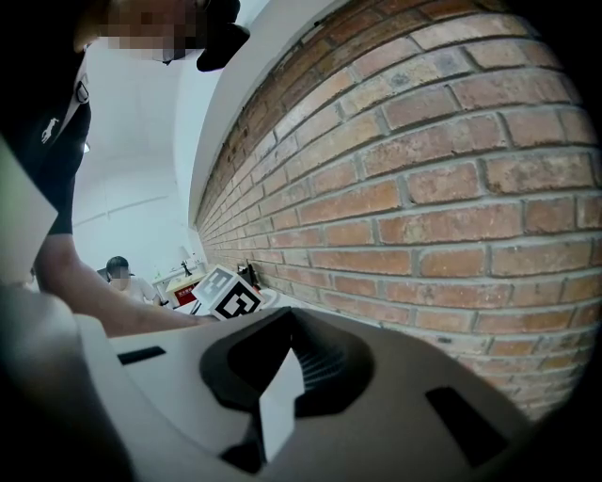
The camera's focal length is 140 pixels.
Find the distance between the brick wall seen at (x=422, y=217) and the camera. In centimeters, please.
17.4 cm

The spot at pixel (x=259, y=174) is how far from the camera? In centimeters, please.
43.1 cm

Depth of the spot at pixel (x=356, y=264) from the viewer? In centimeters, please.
28.3 cm

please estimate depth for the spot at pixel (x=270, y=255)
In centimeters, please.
52.4 cm

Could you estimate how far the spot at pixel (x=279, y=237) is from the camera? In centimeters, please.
44.8 cm

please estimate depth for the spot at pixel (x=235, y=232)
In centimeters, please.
72.0 cm

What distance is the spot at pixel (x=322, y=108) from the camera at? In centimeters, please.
22.2 cm

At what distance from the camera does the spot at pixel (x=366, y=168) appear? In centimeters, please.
21.3 cm

